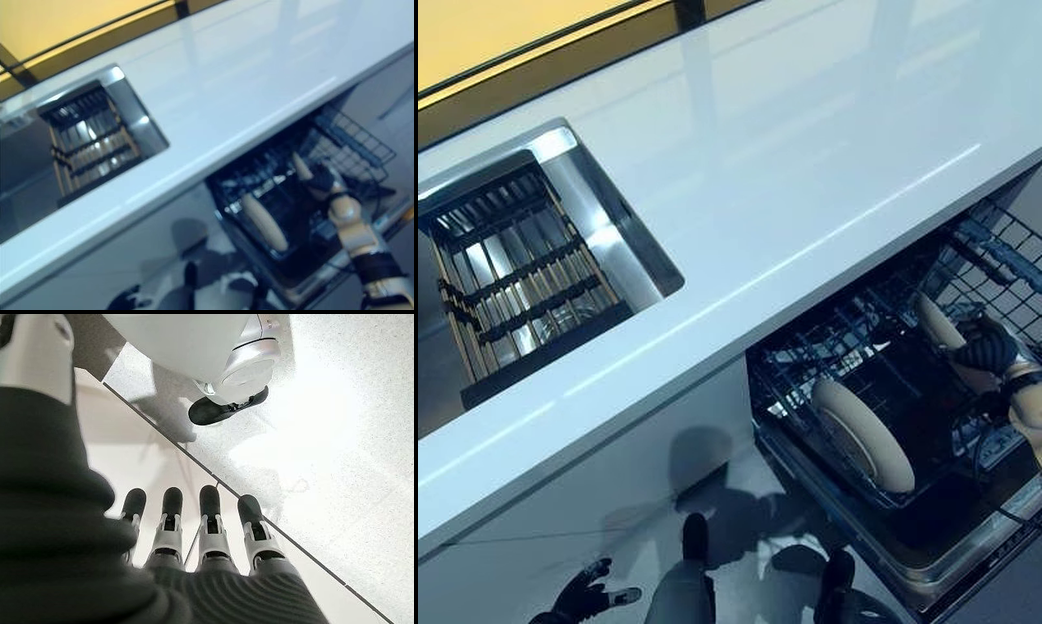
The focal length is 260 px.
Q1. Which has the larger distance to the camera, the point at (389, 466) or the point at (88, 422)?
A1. Ranking the point at (389, 466) and the point at (88, 422) by depth, the farther comes out as the point at (389, 466).

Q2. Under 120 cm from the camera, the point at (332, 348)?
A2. Yes

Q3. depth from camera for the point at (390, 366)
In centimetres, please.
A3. The point at (390, 366) is at a depth of 55.4 cm.

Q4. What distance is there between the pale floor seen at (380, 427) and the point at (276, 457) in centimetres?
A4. The vector from the pale floor seen at (380, 427) to the point at (276, 457) has a length of 21.4 cm.

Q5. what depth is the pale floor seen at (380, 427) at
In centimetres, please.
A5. The pale floor seen at (380, 427) sits 58.5 cm from the camera.

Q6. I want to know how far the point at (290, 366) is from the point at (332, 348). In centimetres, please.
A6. Straight-line distance, the point at (290, 366) to the point at (332, 348): 8.6 cm.

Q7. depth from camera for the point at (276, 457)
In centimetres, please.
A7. Looking through the camera, the point at (276, 457) is about 61.5 cm away.

